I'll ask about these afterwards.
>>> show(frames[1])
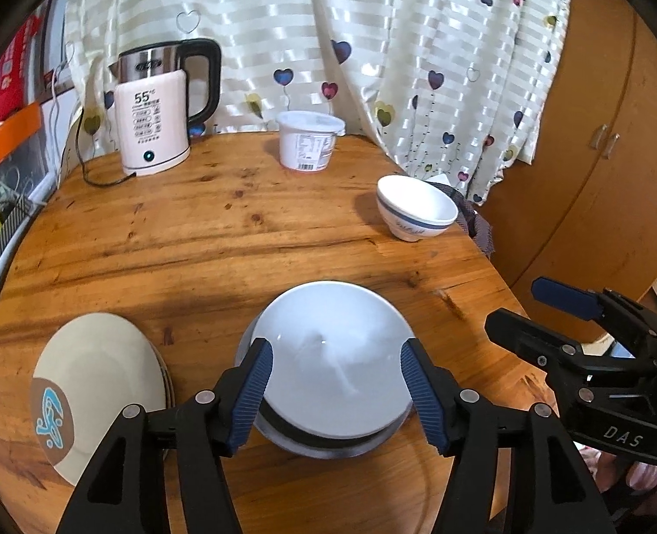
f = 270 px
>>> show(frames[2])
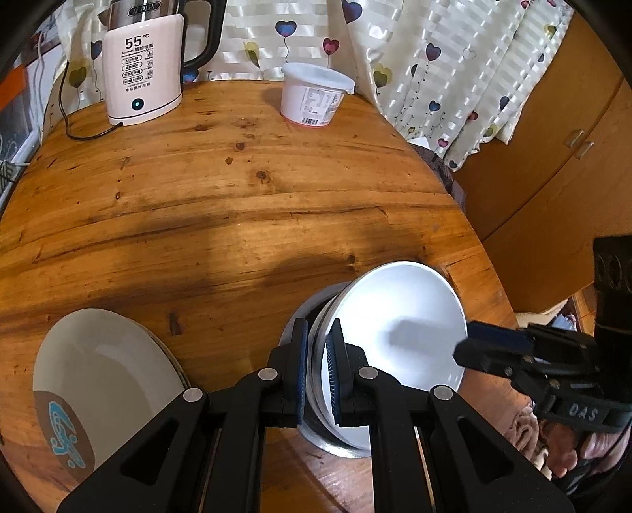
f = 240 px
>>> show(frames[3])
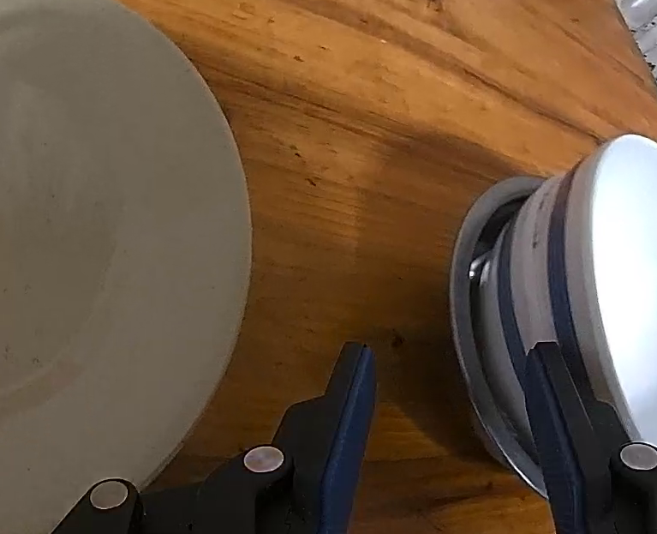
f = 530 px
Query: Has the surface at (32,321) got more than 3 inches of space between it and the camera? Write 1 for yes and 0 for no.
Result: 1
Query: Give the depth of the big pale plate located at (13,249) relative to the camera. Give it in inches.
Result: The camera is 4.7 inches from the big pale plate located at (13,249).
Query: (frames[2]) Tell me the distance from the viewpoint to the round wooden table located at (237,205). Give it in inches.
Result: It's about 9.3 inches away.
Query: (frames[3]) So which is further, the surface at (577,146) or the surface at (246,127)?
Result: the surface at (577,146)
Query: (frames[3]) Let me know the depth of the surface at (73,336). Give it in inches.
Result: Depth: 4.4 inches.
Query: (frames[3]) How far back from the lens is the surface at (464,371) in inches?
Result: 5.4 inches or so.
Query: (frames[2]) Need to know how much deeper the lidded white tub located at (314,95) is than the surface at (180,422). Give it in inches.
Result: The lidded white tub located at (314,95) is farther by 9.5 inches.
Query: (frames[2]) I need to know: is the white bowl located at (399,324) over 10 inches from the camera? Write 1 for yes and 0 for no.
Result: 0
